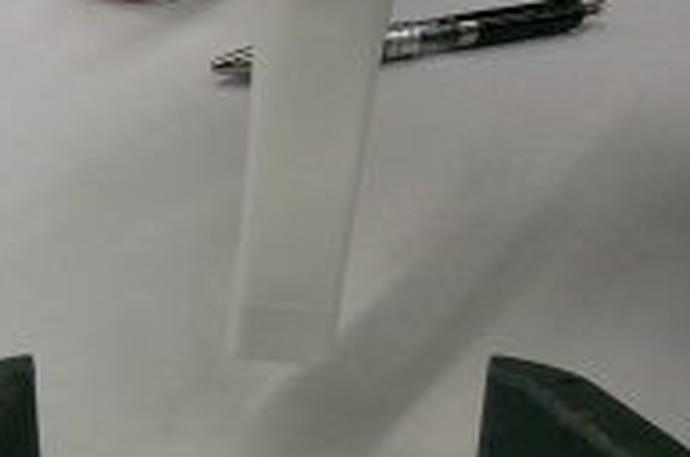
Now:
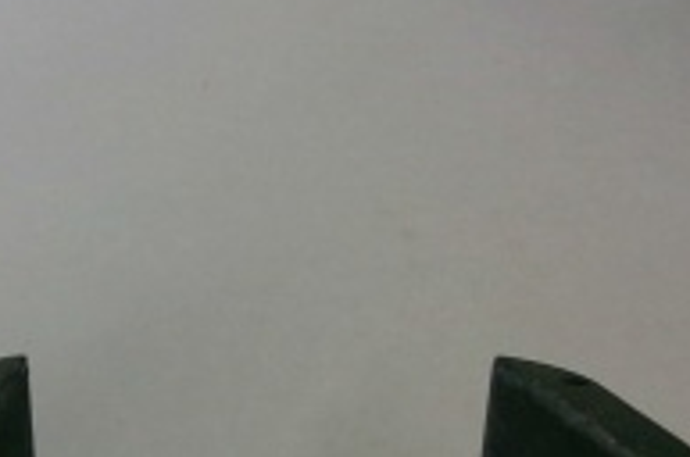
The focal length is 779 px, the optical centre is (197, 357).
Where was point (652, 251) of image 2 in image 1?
[427, 420]
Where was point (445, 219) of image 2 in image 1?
[213, 402]
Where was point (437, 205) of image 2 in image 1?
[207, 385]
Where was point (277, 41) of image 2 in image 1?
[62, 205]
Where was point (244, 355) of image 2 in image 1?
out of view
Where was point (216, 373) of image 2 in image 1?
out of view
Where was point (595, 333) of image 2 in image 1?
out of view
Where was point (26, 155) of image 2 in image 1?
out of view
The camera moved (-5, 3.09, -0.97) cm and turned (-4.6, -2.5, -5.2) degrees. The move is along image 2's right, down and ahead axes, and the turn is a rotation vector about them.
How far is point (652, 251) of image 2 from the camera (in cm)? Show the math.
In image 1: (427, 420)
Lens distortion: small
Corrected for the turn = (427, 420) rotated by (4.6, 2.5, 5.2) degrees = (459, 380)
Parallax in x = 459 - 652 = -193 px
Pixels from centre = 459 - 197 = 262 px
Depth = (focal length · move right - pixels from centre · move ahead) / parallax = (779 · (-5) - 262 · (-0.97)) / (-193) = (-3895 - (-254.14)) / (-193) = -3640.86 / (-193) = 18.9 cm
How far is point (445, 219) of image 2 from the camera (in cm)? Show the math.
In image 1: (213, 402)
Lens distortion: small
Corrected for the turn = (213, 402) rotated by (4.6, 2.5, 5.2) degrees = (246, 342)
Parallax in x = 246 - 445 = -199 px
Pixels from centre = 246 - 197 = 49 px
Depth = (focal length · move right - pixels from centre · move ahead) / parallax = (779 · (-5) - 49 · (-0.97)) / (-199) = (-3895 - (-47.53)) / (-199) = -3847.47 / (-199) = 19.3 cm
